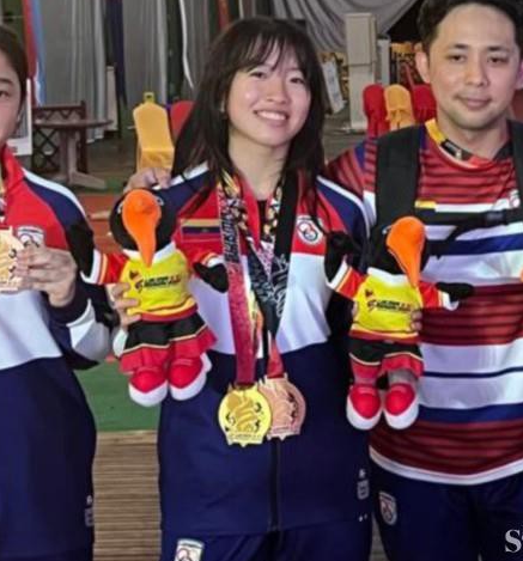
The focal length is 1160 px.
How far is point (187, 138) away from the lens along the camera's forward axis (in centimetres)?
191

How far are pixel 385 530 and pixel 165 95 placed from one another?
15.7 m

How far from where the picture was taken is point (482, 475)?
1.91m

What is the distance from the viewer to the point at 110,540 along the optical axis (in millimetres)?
3557

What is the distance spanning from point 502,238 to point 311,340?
0.36m

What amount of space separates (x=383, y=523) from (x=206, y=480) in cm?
37

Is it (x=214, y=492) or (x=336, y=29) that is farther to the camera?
(x=336, y=29)

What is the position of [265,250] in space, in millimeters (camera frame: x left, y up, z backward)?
(-6, 47, -1828)

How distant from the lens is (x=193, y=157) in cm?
190

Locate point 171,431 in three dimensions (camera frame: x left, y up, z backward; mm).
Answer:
(140, -235, -1855)

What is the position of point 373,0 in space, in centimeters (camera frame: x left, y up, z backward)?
(-218, 544, -2221)

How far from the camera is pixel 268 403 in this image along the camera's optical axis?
1766 millimetres

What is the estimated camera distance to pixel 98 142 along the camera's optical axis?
14.9 m

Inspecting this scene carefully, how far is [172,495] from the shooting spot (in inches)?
72.7

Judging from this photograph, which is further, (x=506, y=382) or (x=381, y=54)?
(x=381, y=54)

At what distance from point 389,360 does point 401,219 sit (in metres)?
0.22

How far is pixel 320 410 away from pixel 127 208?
437 mm

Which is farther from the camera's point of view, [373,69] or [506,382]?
[373,69]

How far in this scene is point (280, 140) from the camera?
5.99 feet

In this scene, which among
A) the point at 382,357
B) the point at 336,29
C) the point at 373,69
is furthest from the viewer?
the point at 336,29

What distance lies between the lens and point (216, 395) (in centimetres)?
181

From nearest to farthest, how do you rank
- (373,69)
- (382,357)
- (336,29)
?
(382,357), (373,69), (336,29)

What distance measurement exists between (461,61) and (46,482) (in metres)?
0.94
